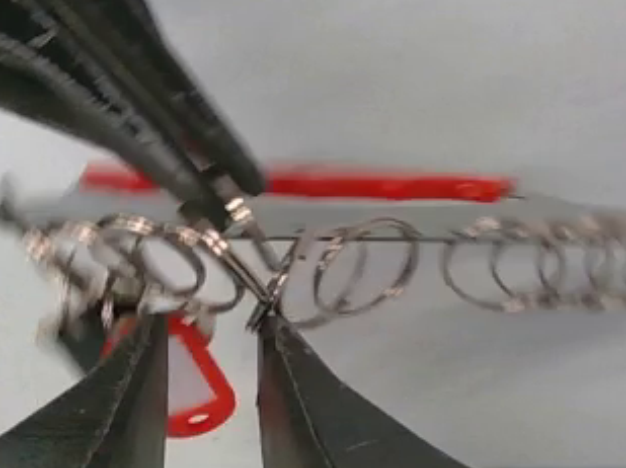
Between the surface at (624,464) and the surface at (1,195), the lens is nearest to the surface at (624,464).
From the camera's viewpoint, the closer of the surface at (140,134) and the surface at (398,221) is the surface at (140,134).
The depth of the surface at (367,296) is 27.0 cm.
